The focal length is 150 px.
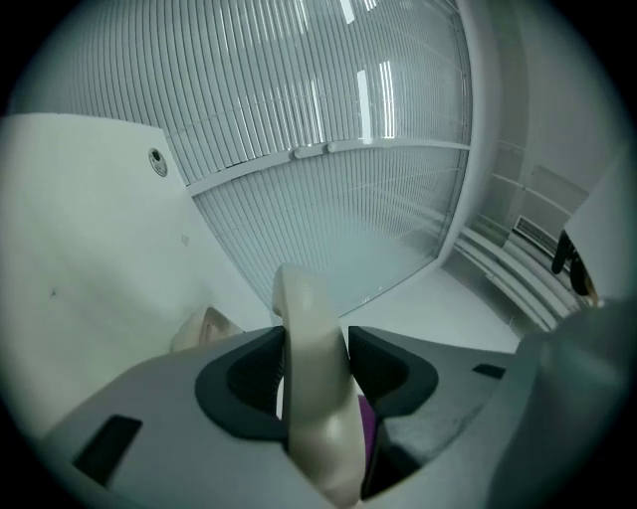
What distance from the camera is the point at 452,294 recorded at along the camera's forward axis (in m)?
1.216

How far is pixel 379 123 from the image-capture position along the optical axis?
1.427 feet

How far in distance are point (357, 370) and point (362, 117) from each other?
0.646 m

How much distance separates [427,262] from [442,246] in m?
0.225

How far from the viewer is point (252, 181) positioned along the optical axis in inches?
16.14

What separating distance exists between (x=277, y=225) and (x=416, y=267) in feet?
4.260

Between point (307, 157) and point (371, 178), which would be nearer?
point (307, 157)

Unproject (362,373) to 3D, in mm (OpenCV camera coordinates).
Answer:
(25, 73, 76)

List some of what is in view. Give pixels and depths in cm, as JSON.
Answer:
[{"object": "handset", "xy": [311, 368], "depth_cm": 7.8}]

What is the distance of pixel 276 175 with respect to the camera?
16.90 inches

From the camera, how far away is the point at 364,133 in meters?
0.442

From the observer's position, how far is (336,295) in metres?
0.937

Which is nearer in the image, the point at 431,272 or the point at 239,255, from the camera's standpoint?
the point at 239,255

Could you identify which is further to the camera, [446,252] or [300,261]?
[446,252]

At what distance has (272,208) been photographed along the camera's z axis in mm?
485

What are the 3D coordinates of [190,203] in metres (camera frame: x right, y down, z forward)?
(-0.349, -0.135, 0.315)

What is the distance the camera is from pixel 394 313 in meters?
1.095

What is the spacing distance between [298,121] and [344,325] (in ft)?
3.823
